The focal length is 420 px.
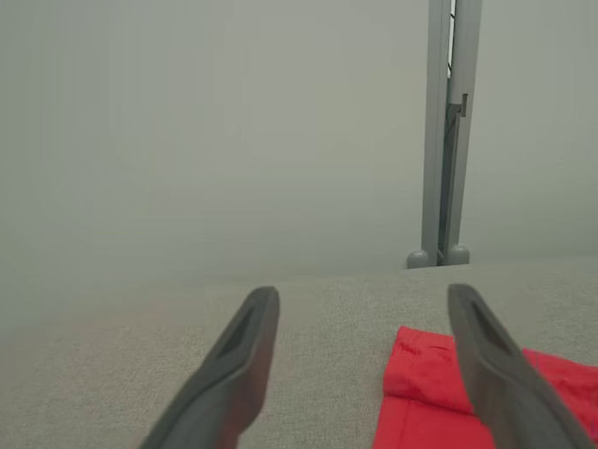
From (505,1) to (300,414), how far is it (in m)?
0.607

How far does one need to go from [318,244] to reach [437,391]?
1.631 feet

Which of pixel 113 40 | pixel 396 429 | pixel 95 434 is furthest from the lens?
pixel 113 40

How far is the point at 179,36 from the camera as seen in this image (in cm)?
63.2

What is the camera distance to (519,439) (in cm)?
5.9

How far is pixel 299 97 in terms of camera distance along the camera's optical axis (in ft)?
2.129

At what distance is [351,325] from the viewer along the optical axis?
36.8cm

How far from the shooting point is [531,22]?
582mm

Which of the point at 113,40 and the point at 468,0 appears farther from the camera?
the point at 113,40

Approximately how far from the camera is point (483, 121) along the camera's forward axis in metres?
0.646

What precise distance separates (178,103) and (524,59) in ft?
1.685

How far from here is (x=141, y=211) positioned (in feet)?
2.455

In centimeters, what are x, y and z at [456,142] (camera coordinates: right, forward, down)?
(25.4, 66.6, -13.3)

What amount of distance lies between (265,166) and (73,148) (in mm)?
288

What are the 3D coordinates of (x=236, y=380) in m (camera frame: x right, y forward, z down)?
(-0.011, 0.077, 0.028)

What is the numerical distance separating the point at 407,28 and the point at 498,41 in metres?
0.136

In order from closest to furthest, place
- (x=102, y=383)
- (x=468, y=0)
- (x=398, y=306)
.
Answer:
(x=102, y=383)
(x=398, y=306)
(x=468, y=0)

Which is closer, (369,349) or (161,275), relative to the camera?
(369,349)

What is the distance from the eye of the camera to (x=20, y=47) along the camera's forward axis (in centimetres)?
65.7

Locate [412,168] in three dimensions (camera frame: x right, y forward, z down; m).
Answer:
(0.185, 0.675, -0.091)

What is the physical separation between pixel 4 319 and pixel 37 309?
7.6cm

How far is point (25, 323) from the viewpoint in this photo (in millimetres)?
865

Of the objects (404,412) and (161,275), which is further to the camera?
(161,275)
